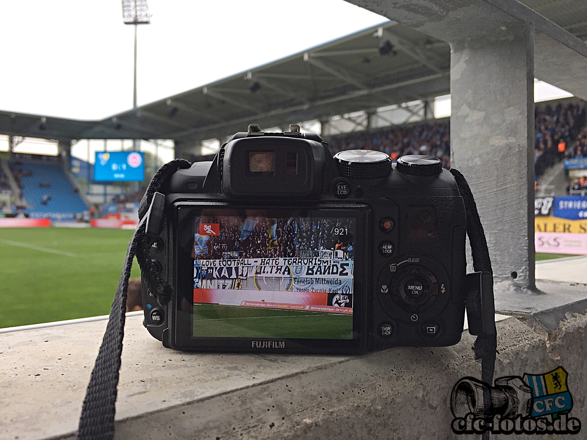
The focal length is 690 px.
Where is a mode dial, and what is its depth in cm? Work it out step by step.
Location: (363, 164)
Endpoints: (334, 159), (391, 166)
Span in the image = √((391 − 334)² + (166 − 159)²) = 57 px
True span ≈ 2.2 cm
Distance from the camera = focal length × true span ÷ span in the image = 690 × 2.2 ÷ 57 = 26.6 cm
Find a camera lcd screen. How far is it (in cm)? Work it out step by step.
Location: (272, 274)
Endpoints: (193, 271), (353, 278)
Span in the image = √((353 − 193)² + (278 − 271)²) = 160 px
True span ≈ 6.2 cm
Distance from the camera = focal length × true span ÷ span in the image = 690 × 6.2 ÷ 160 = 26.7 cm
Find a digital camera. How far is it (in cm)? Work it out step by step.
Location: (309, 249)
Endpoints: (152, 252), (464, 249)
Span in the image = √((464 − 152)² + (252 − 249)²) = 312 px
True span ≈ 12.2 cm
Distance from the camera = focal length × true span ÷ span in the image = 690 × 12.2 ÷ 312 = 27.0 cm
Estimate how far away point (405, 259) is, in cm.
26.9
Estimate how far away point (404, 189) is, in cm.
27.1
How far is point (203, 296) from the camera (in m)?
0.268
